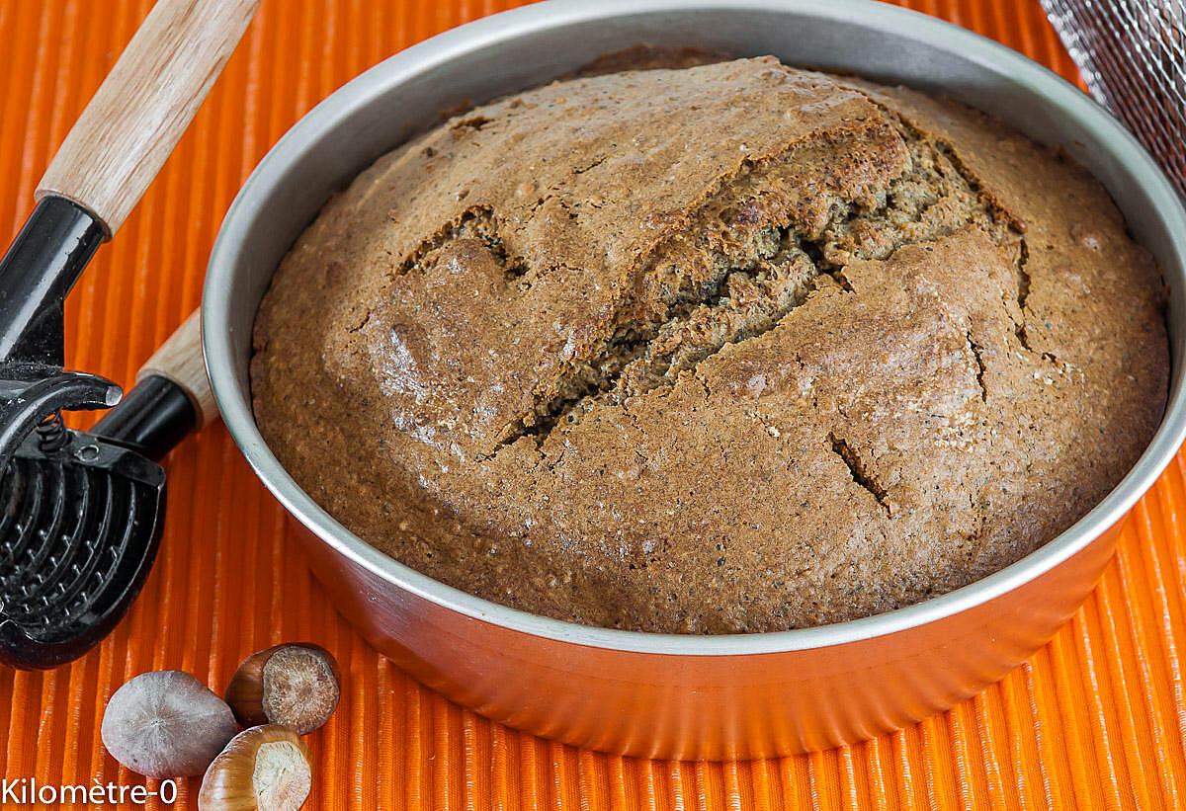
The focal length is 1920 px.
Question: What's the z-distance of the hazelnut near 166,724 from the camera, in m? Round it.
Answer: That's 0.34 meters.

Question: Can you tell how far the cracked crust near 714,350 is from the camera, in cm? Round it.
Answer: 34 centimeters or so.

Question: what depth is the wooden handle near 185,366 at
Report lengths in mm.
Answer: I'd say 388 millimeters.

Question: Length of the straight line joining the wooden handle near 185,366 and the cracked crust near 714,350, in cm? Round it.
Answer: It comes to 11 centimeters.

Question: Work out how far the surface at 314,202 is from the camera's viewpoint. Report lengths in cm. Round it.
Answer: Around 40 centimeters.

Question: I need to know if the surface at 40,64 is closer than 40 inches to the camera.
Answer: yep

